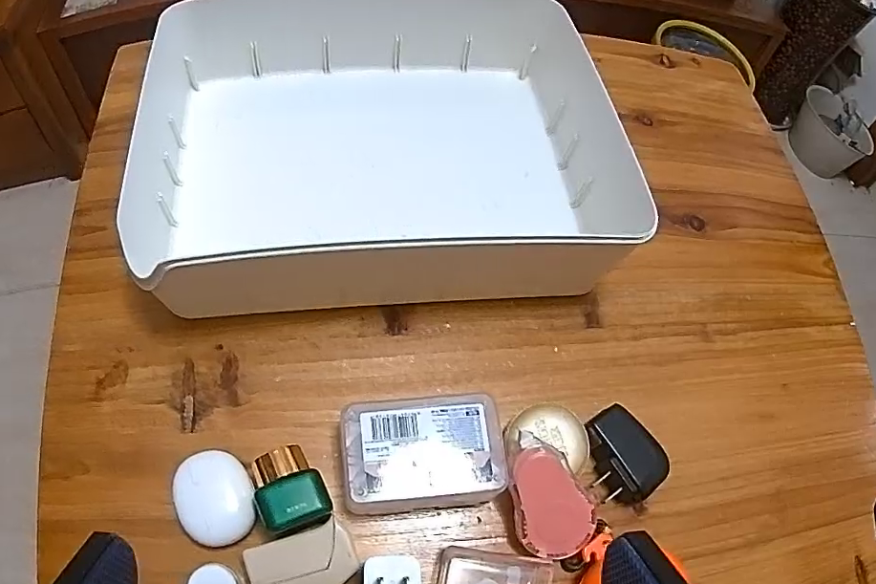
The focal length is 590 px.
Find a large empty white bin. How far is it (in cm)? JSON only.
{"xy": [392, 161], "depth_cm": 39.8}
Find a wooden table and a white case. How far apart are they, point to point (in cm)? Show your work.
Wooden table: pixel (726, 347), depth ≈ 36.1 cm
White case: pixel (212, 497), depth ≈ 29.5 cm
Offset across the image ≈ 34.8 cm
Depth offset = 36.1 − 29.5 = 6.6 cm
Total distance = √(offset across the image² + depth offset²) = √(34.8² + 6.6²) = 35.4 cm
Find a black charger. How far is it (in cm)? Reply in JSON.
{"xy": [628, 454], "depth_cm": 31.1}
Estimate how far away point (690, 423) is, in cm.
34.2
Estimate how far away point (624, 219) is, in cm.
32.1
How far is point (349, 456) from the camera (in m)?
0.30
